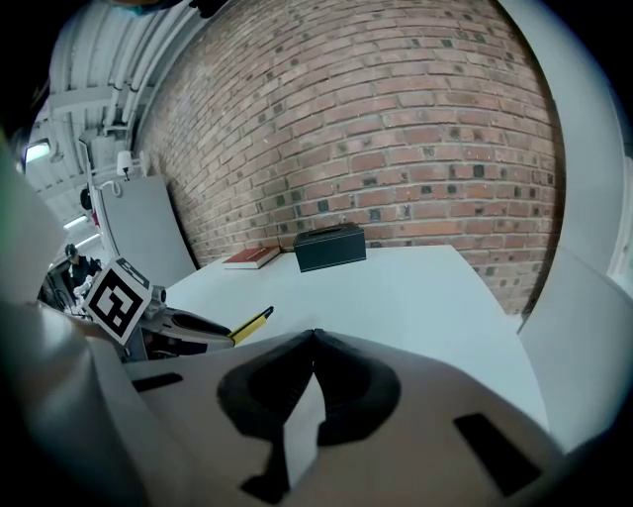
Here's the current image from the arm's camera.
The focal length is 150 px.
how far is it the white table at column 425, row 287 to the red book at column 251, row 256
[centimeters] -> 60.6 cm
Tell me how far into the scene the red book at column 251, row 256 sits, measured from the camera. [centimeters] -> 60.5 cm
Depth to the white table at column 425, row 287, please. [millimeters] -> 257 mm
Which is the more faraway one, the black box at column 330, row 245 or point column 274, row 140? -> Point column 274, row 140
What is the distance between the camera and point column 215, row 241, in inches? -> 33.9 in
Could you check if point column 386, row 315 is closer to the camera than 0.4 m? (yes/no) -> Yes
